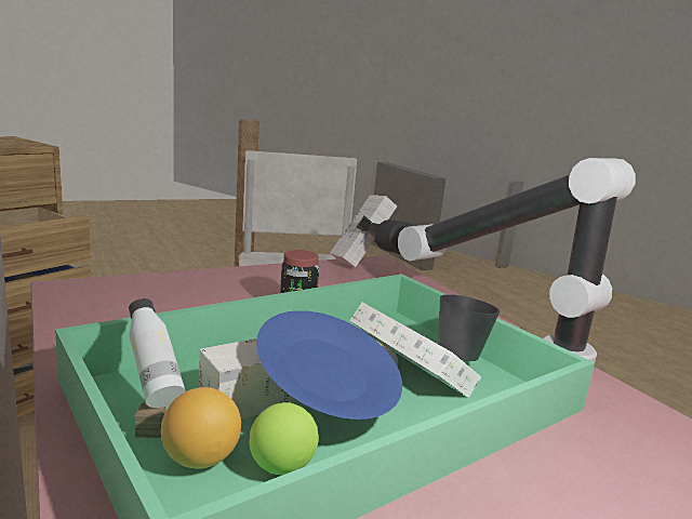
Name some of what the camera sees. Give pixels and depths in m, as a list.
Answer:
- bottle (154, 356): 0.637 m
- plate (329, 364): 0.695 m
- box (359, 238): 1.267 m
- cup (465, 325): 0.796 m

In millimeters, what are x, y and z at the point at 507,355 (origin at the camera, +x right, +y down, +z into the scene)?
(253, 150, 864)

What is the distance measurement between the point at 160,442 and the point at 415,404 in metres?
0.33

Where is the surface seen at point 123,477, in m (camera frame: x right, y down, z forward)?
(-0.194, 0.190, 0.481)

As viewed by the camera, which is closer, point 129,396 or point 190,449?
point 190,449

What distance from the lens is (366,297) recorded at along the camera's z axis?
1008 millimetres

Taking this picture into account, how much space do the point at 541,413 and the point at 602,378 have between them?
0.23 metres

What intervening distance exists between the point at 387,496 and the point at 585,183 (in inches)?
21.24

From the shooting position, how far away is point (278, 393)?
2.295ft

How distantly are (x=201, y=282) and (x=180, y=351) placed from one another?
0.34 m

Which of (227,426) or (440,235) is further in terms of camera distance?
(440,235)

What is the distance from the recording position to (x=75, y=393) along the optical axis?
63.8cm

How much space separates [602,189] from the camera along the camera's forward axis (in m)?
0.80

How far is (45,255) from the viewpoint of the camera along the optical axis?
5.332 feet

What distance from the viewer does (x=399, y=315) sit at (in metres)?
1.05

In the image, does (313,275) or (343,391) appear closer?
(343,391)

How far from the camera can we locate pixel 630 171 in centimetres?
82.8

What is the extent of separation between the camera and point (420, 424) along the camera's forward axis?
0.58 metres
